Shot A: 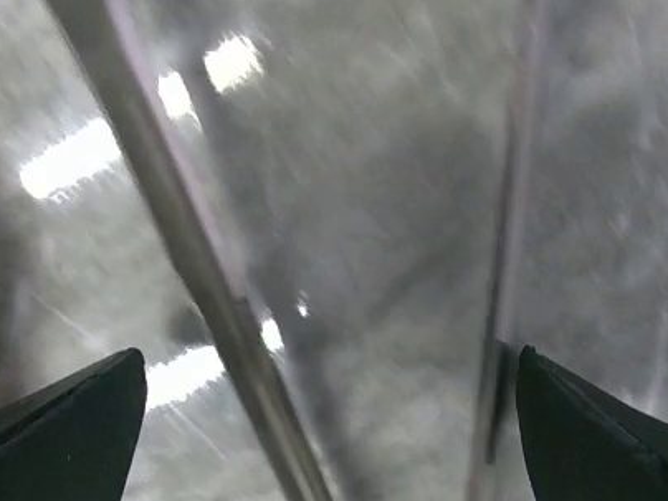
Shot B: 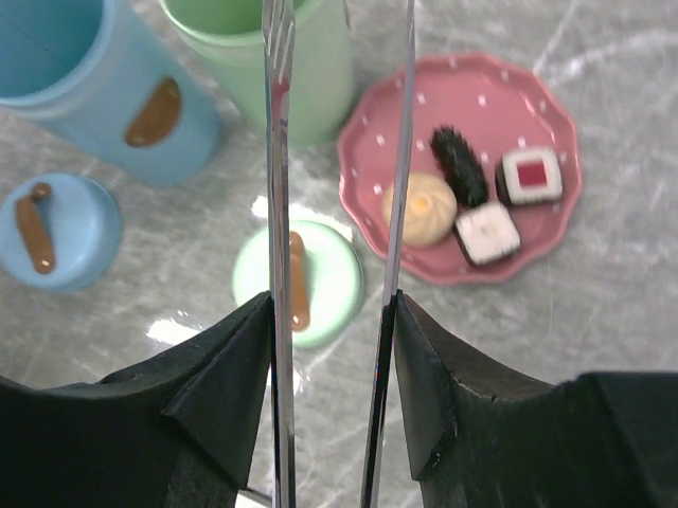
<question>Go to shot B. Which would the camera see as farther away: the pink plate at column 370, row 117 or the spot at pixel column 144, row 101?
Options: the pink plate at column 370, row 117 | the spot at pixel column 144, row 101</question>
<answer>the pink plate at column 370, row 117</answer>
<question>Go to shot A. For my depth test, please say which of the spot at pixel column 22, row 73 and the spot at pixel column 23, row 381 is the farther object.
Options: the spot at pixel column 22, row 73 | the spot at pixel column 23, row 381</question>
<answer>the spot at pixel column 23, row 381</answer>
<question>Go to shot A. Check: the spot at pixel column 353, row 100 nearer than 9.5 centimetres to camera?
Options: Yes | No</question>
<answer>No</answer>
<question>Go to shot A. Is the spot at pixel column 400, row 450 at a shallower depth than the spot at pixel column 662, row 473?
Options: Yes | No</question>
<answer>No</answer>
